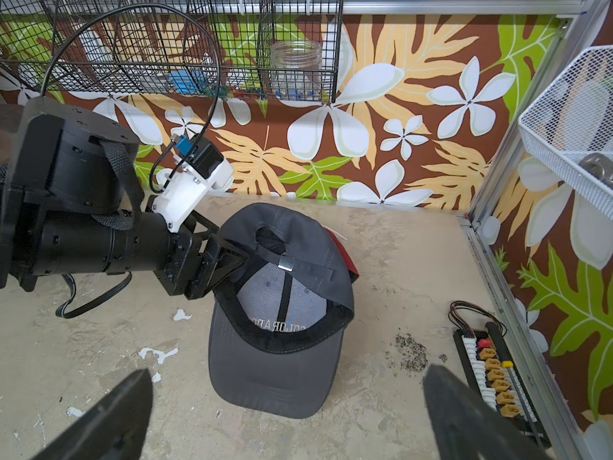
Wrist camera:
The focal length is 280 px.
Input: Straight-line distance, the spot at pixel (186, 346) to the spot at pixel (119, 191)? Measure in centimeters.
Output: 31.3
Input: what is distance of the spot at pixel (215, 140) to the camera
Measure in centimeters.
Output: 67.0
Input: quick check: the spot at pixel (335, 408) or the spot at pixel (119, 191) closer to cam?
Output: spot at pixel (119, 191)
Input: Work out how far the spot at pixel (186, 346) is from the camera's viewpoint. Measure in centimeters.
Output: 44.3
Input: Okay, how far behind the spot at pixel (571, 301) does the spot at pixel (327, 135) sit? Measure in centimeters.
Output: 17.8
